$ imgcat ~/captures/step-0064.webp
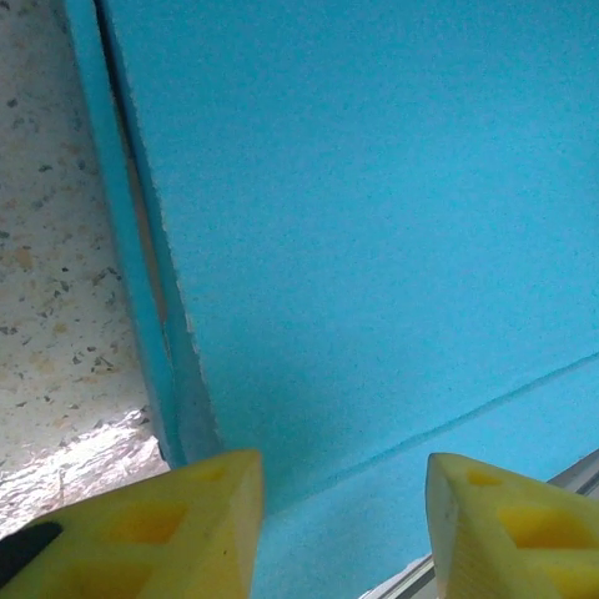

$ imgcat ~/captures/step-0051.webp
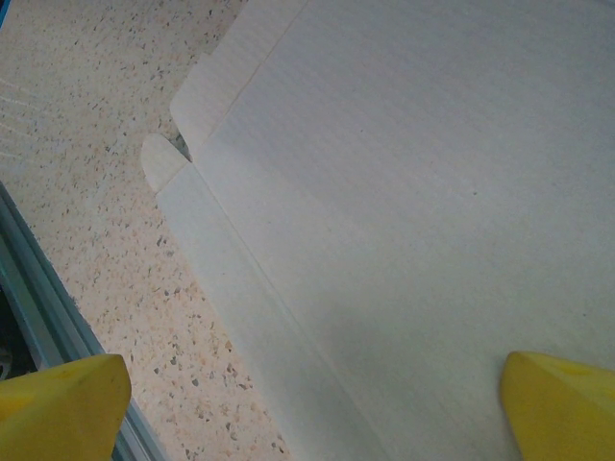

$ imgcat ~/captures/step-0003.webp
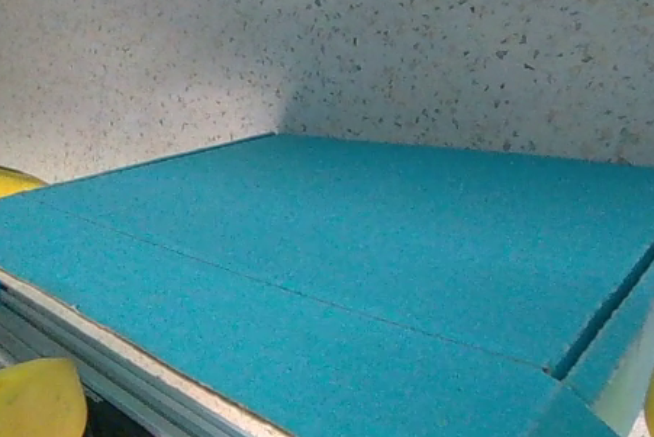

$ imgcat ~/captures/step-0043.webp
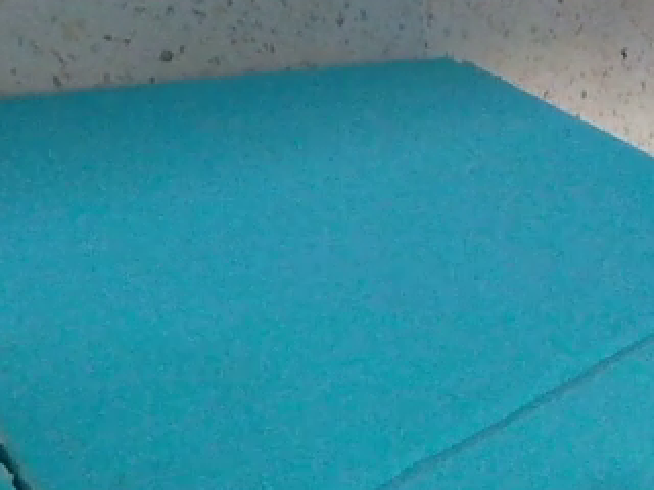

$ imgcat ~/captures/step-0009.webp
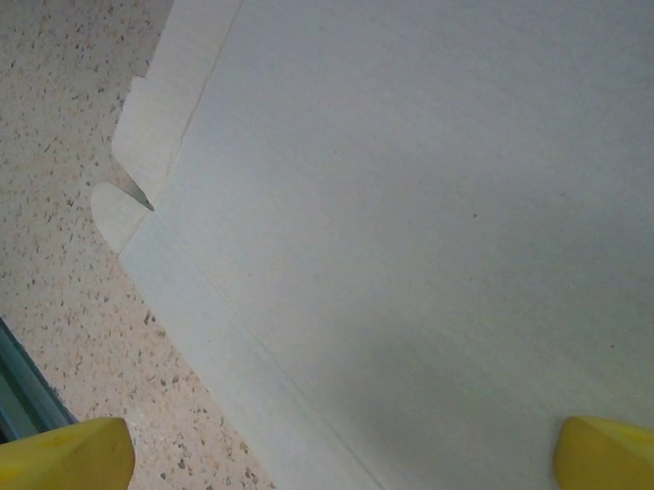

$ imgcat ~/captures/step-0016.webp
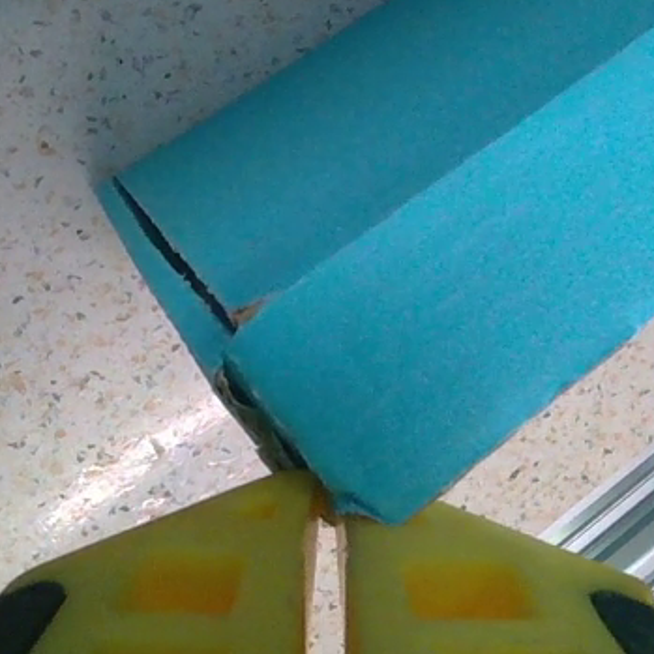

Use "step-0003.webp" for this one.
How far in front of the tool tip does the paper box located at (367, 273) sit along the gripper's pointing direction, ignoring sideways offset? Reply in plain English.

2.7 centimeters.

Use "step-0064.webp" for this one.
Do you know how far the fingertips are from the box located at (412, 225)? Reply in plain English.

Around 6.5 centimeters, I'd say.

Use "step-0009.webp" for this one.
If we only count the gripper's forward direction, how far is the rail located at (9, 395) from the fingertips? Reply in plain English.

12.7 centimeters ahead.

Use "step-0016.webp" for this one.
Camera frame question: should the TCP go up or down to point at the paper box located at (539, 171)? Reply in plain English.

Camera frame says up.

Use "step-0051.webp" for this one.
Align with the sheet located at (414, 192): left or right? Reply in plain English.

Right, judging by the image.

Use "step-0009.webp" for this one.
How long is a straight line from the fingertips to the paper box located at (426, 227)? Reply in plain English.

Estimated at 5.7 centimeters.

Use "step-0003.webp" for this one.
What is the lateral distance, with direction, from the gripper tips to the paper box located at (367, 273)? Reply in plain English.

0.1 centimeters right to line up with the paper box located at (367, 273).

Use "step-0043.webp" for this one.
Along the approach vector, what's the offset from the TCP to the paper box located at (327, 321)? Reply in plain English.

The paper box located at (327, 321): 4.4 centimeters.

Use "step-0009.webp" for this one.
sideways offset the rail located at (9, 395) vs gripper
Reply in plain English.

19.2 centimeters left, approximately.

